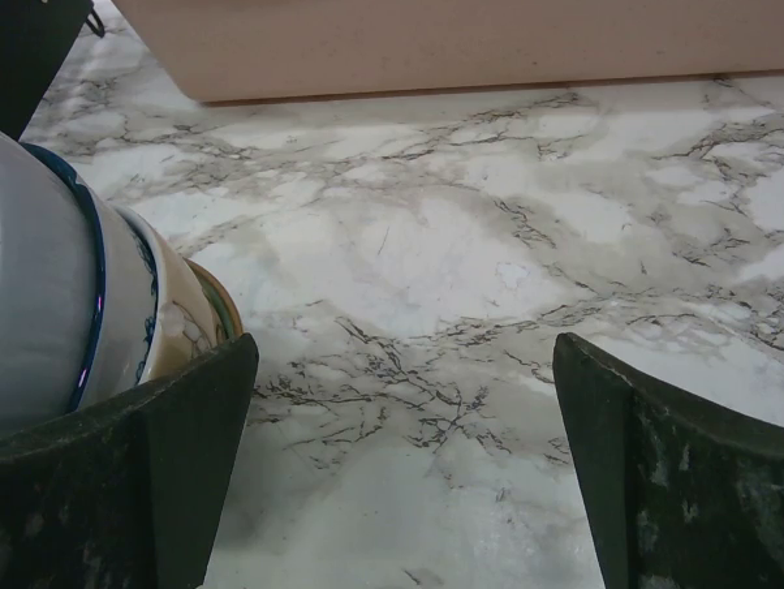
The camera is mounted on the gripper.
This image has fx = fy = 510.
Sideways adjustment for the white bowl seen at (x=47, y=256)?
left: 0.073 m
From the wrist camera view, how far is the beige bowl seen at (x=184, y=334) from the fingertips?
roughly 0.060 m
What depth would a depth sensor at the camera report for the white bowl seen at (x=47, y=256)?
roughly 0.107 m
